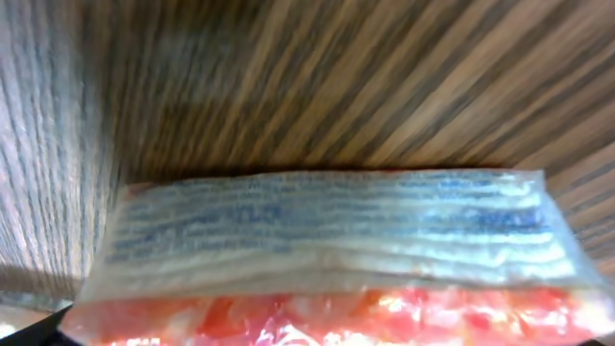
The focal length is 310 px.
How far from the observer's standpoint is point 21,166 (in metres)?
0.063

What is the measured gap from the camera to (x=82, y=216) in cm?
7.7

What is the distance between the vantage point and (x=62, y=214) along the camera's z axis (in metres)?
0.077

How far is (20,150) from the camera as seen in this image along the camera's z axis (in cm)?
6.0

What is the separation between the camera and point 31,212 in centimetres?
7.6

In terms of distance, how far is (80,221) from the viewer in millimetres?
79

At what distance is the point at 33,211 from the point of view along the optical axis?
7.6cm

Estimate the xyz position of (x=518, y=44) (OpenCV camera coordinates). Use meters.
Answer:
(0.028, -0.017, 0.041)

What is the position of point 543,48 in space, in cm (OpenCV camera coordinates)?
(3.2, -1.6, 4.1)

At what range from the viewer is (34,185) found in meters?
0.068

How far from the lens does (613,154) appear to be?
55 millimetres

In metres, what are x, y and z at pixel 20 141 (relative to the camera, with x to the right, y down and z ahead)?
(-0.053, -0.006, 0.058)
